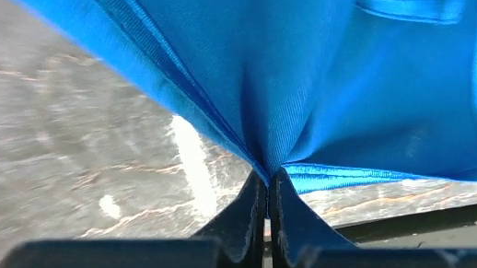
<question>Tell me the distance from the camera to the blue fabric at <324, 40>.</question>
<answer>12.1 centimetres</answer>
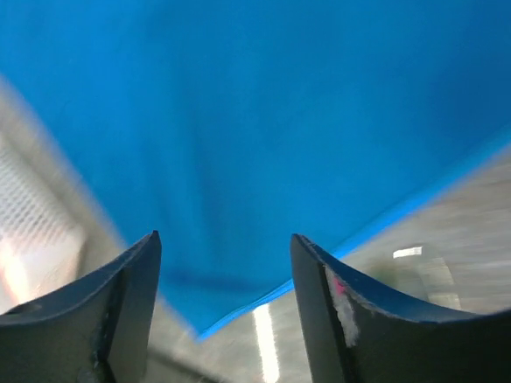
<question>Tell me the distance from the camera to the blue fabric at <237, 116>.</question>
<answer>27.0 centimetres</answer>
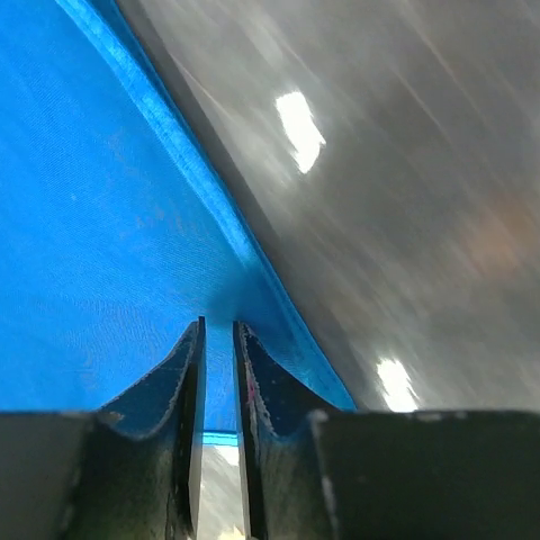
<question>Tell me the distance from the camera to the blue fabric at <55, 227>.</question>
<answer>16.2 centimetres</answer>
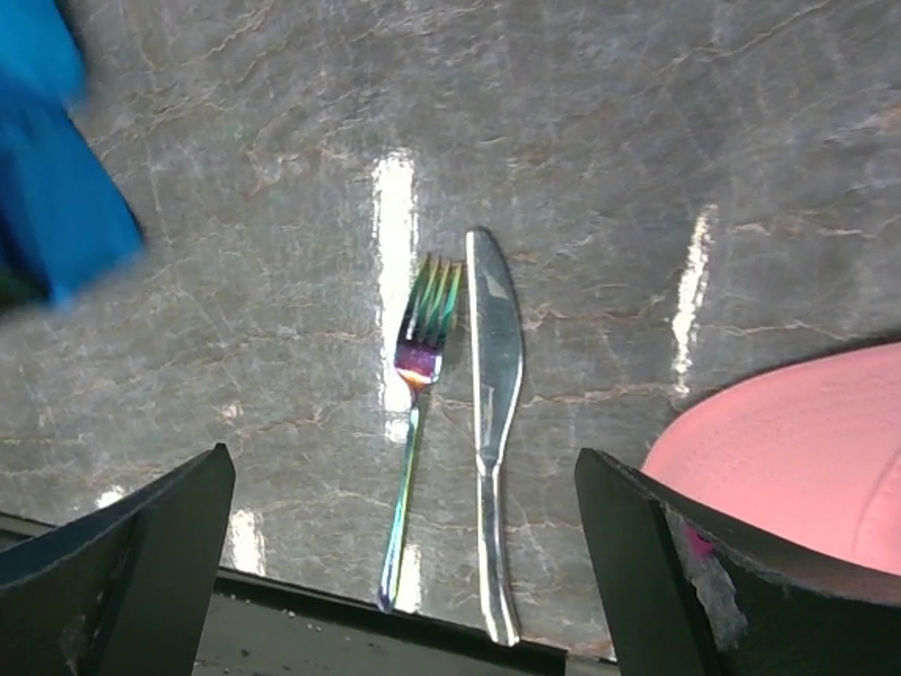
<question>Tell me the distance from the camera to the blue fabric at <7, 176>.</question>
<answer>32.2 centimetres</answer>
